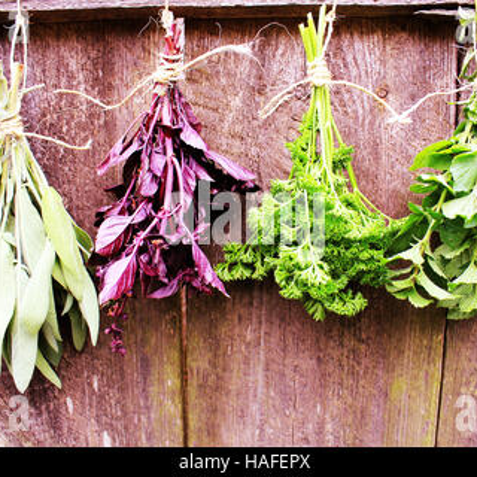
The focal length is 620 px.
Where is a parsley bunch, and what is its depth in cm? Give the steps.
Position in the image: (315, 216)
Edges: (315, 318), (324, 8)
Size in pixels = sqrt((324 - 315)**2 + (318 - 8)**2) = 310 px
True size ~ 25.9 cm
Distance from the camera = focal length * true size / size in pixels = 620 * 25.9 / 310 = 51.8 cm
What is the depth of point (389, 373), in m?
0.63
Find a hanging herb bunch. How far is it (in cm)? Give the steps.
Position in the image: (20, 251)
Edges: (17, 21), (26, 388)
Size in pixels = sqrt((26 - 17)**2 + (388 - 21)**2) = 367 px
True size ~ 32.4 cm
Distance from the camera = focal length * true size / size in pixels = 620 * 32.4 / 367 = 54.7 cm
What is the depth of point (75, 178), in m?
0.62
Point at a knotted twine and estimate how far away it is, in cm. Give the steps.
Position in the image: (166, 67)
Edges: (54, 91), (248, 43)
Size in pixels = sqrt((248 - 54)**2 + (91 - 43)**2) = 200 px
True size ~ 17.0 cm
Distance from the camera = focal length * true size / size in pixels = 620 * 17.0 / 200 = 52.7 cm
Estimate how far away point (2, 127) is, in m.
0.54
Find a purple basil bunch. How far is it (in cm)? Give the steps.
Position in the image: (160, 201)
Edges: (115, 333), (181, 26)
Size in pixels = sqrt((181 - 115)**2 + (333 - 26)**2) = 314 px
True size ~ 26.5 cm
Distance from the camera = focal length * true size / size in pixels = 620 * 26.5 / 314 = 52.3 cm
